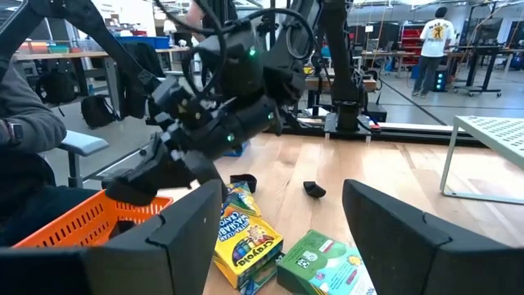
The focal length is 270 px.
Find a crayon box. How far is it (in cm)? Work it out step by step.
Location: (250, 242)
Endpoints: (214, 262), (260, 217)
Apparent size = √((260 - 214)² + (262 - 217)²) = 64 px
Real size ≈ 7.6 cm
Depth = focal length · real size / apparent size = 270 · 7.6 / 64 = 32.1 cm
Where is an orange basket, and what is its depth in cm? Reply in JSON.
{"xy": [83, 228], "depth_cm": 31.0}
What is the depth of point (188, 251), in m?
0.07
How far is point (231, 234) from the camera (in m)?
0.31
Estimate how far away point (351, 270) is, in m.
0.27
